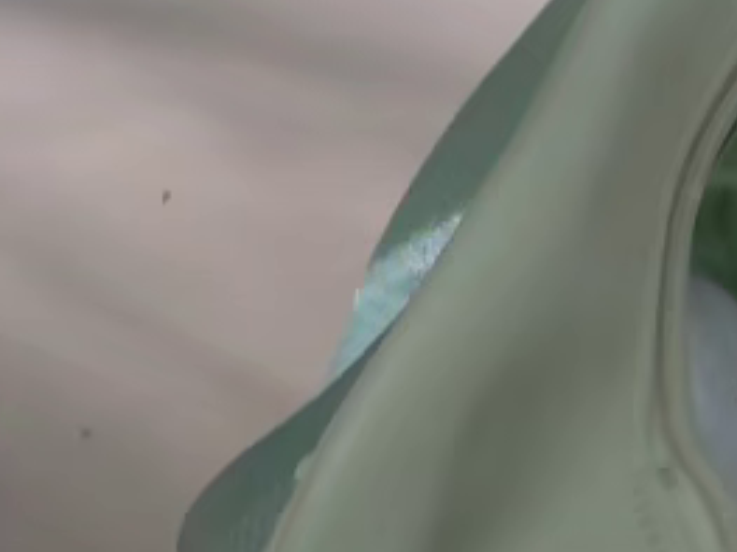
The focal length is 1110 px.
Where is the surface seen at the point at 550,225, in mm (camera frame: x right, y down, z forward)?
(21, -6, 132)

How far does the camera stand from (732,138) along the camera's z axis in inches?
6.25

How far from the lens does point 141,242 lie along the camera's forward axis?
0.328m

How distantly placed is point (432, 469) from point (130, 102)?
0.287 metres

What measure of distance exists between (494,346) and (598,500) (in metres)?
0.019

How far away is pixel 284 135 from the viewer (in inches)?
14.96

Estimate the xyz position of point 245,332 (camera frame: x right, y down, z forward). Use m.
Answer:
(-0.035, 0.016, 0.315)

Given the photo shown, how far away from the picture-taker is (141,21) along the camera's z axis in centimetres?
40.3

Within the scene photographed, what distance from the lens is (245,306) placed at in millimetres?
321

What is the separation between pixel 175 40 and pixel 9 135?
0.270 ft

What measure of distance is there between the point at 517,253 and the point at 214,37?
0.302m

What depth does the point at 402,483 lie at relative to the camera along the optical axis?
0.106 meters

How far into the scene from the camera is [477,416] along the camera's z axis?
0.113 meters

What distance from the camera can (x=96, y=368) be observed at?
292mm

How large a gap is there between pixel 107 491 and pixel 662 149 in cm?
17.2

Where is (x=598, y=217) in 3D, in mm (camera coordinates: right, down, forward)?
(27, -7, 136)

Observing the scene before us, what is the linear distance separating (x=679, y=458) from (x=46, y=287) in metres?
0.226

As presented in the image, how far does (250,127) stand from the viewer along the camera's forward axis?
1.240 feet
